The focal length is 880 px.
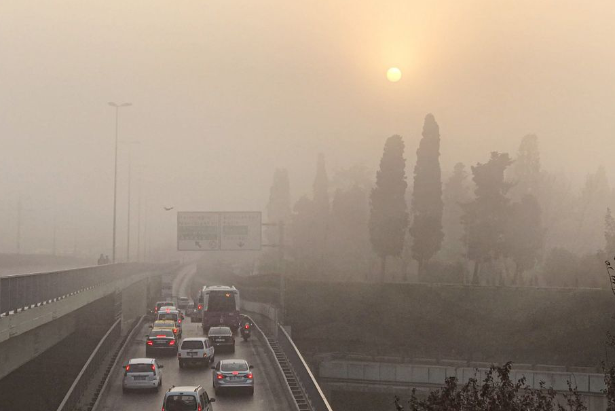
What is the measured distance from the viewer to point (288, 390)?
134ft

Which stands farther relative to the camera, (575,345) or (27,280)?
(575,345)

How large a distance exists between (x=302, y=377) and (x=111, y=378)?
12.2m

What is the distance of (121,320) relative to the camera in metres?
69.1

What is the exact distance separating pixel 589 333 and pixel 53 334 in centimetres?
4460

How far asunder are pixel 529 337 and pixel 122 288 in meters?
36.1

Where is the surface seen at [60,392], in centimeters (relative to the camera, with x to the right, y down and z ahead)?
(-1647, 1247, 6011)

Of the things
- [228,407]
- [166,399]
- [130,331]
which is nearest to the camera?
[166,399]

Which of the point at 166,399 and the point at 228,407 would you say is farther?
the point at 228,407

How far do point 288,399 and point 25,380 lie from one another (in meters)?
26.3

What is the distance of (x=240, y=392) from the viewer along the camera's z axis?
131 ft

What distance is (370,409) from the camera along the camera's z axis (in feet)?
181

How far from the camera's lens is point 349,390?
55.0m

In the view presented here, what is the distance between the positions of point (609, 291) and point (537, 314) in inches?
279

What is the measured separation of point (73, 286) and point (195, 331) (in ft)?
71.9

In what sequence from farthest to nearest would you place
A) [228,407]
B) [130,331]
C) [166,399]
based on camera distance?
[130,331]
[228,407]
[166,399]

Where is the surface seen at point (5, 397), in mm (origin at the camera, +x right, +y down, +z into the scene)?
(-18567, 11825, 55591)

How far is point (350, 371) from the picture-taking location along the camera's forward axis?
5551 cm

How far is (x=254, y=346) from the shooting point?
196 feet

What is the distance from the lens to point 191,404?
32.1m

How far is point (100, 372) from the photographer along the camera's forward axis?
45.9m

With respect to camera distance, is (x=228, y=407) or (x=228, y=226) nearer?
(x=228, y=407)

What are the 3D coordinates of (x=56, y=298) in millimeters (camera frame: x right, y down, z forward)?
(-12163, 4506, 43545)
